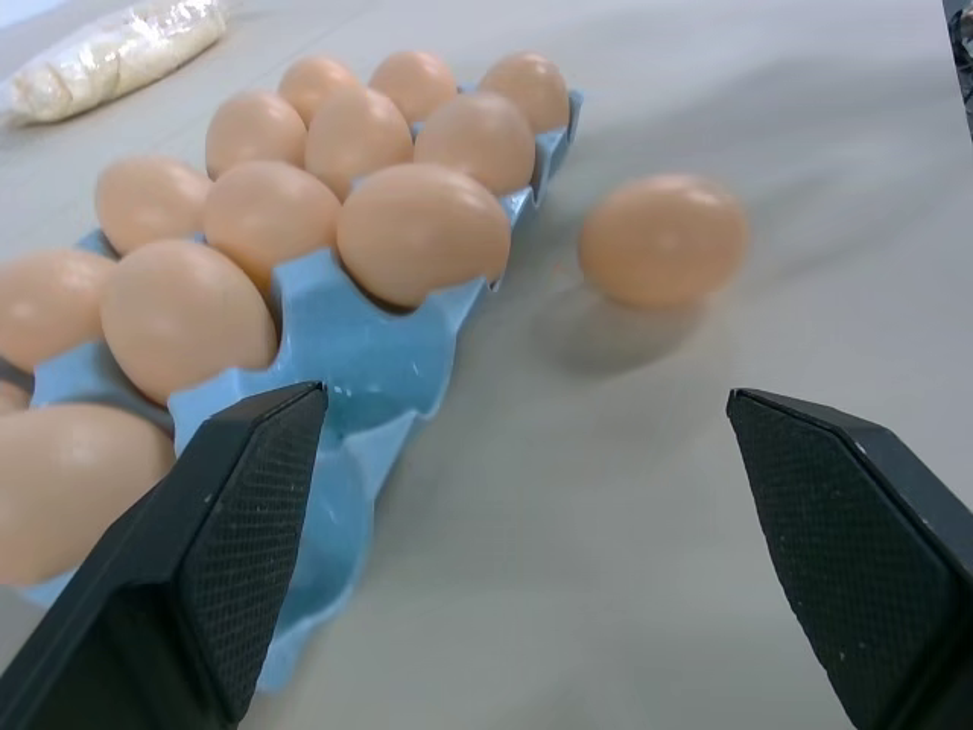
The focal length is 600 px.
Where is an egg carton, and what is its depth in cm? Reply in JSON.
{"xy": [383, 364], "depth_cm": 16.4}
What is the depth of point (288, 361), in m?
0.16
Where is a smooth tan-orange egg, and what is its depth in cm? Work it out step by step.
Location: (184, 315)
Endpoints: (107, 341), (256, 289)
Size in pixels = √((256 - 107)² + (341 - 289)²) = 158 px
True size ≈ 3.8 cm
Distance from the camera = focal length × true size / size in pixels = 600 × 3.8 / 158 = 14.4 cm
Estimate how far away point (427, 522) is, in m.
0.15
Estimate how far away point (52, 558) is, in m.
0.12
